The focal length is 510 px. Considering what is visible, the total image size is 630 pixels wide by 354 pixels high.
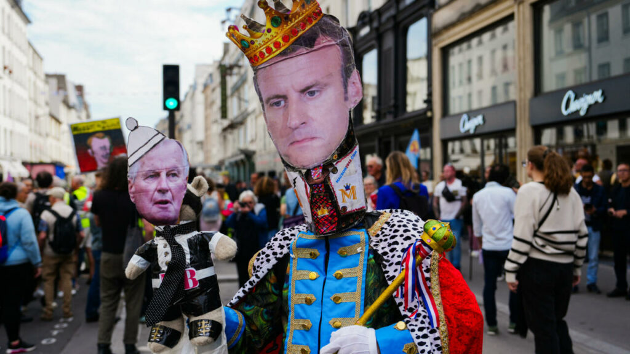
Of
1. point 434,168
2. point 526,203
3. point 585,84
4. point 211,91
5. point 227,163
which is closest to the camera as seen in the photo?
point 526,203

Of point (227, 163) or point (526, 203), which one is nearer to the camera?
point (526, 203)

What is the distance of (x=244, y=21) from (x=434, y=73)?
49.4ft

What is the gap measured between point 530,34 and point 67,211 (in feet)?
34.4

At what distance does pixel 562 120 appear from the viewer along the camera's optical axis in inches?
424

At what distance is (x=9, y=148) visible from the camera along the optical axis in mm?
39031

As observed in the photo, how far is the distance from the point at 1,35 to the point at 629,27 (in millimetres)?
38815

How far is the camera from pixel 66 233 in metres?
7.27

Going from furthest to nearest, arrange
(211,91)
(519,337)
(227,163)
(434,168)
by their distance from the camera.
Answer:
(211,91) > (227,163) > (434,168) > (519,337)

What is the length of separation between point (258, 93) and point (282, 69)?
196 millimetres

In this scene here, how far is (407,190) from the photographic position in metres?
5.82

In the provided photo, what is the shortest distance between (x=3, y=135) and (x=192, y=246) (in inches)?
1663

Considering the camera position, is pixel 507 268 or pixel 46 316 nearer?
pixel 507 268

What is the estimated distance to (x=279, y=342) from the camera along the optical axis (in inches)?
84.4

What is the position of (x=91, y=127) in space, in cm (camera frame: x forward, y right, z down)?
(469, -207, -46)

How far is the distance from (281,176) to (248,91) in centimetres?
1447

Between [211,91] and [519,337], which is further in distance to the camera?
[211,91]

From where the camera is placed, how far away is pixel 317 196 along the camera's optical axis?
1.85 m

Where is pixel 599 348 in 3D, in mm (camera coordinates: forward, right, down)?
(5371, 3024, 1821)

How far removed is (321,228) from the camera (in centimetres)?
190

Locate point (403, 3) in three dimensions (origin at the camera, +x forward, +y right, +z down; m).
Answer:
(18.05, 3.15, -6.18)

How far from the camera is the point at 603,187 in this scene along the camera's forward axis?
28.1 feet

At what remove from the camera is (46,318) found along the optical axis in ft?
24.2
